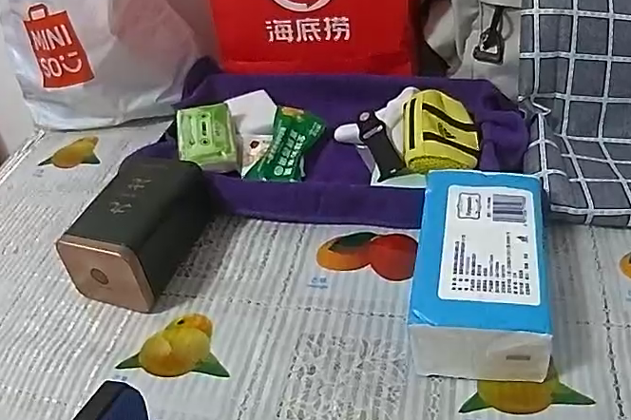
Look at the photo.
Horizontal direction for moving the purple cloth at [292, 192] to the dark tin at [135, 232]? (left/right)
left
With the purple cloth at [292, 192] as the reference, is the blue tissue pack to its left or right in the image?
right
Is the blue tissue pack more than 200 mm wide from edge to edge? Yes or no?
no
The purple cloth at [292, 192] stays where it is. Does the blue tissue pack need to move up or down in the image to get there?
up
